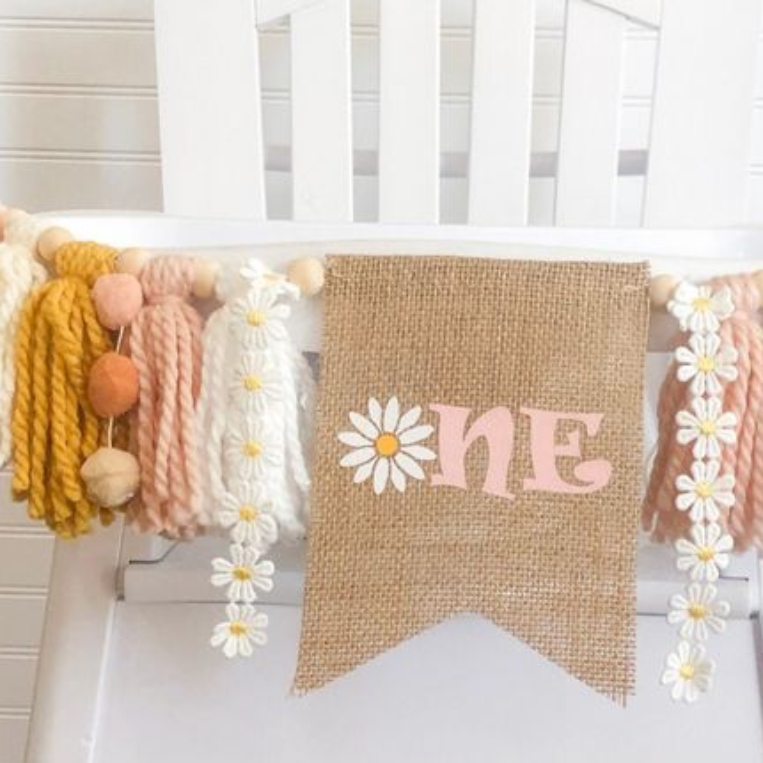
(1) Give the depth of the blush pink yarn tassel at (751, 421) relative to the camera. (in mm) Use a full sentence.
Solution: The camera sees the blush pink yarn tassel at (751, 421) at a depth of 987 mm.
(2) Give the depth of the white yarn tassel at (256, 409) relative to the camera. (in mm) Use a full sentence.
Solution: The camera sees the white yarn tassel at (256, 409) at a depth of 988 mm.
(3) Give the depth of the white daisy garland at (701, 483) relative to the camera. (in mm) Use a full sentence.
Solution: The camera sees the white daisy garland at (701, 483) at a depth of 985 mm.
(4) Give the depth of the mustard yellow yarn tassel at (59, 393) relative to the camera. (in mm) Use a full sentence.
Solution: The camera sees the mustard yellow yarn tassel at (59, 393) at a depth of 990 mm.
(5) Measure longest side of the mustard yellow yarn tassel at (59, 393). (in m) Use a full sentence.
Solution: The true length of the mustard yellow yarn tassel at (59, 393), not its pixel size, is 0.138 m.
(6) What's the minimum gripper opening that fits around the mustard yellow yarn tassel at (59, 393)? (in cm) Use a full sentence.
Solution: In reality, the mustard yellow yarn tassel at (59, 393) is 5.6 cm wide.
